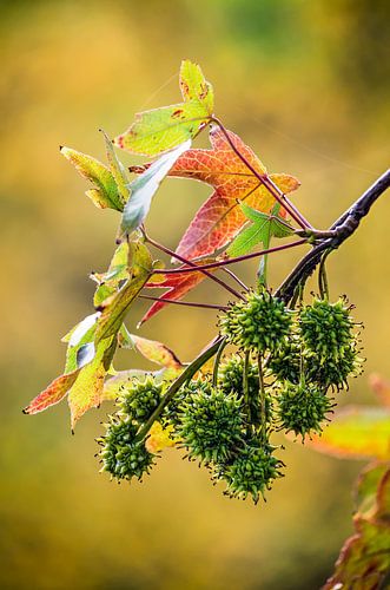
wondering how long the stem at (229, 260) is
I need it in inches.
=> It's about 2.5 in long.
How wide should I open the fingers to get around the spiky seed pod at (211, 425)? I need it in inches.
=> roughly 1.1 in
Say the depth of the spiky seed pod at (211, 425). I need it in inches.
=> Somewhere near 20.0 in.
